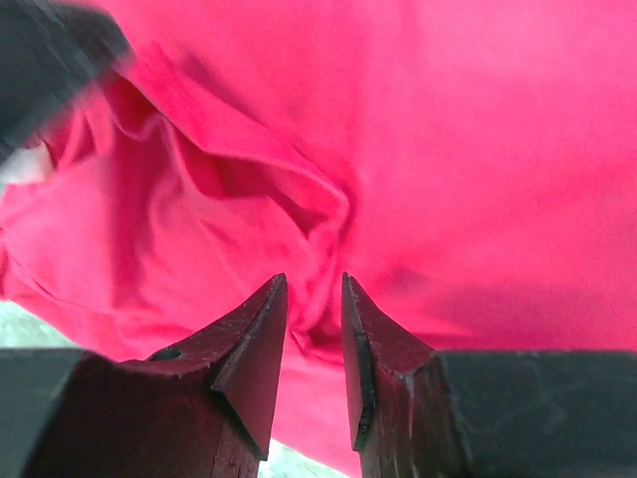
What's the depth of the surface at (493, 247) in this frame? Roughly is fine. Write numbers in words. Seventeen centimetres
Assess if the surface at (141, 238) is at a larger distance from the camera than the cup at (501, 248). No cup in view
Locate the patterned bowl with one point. Not in view
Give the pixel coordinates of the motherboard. Not in frame
